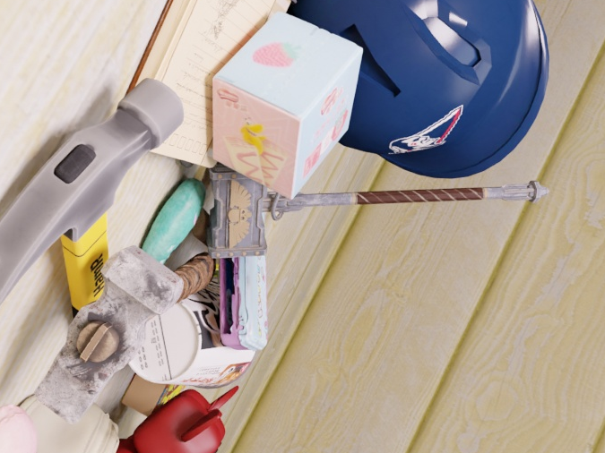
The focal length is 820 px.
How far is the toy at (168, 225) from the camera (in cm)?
76.2
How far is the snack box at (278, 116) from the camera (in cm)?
64.1
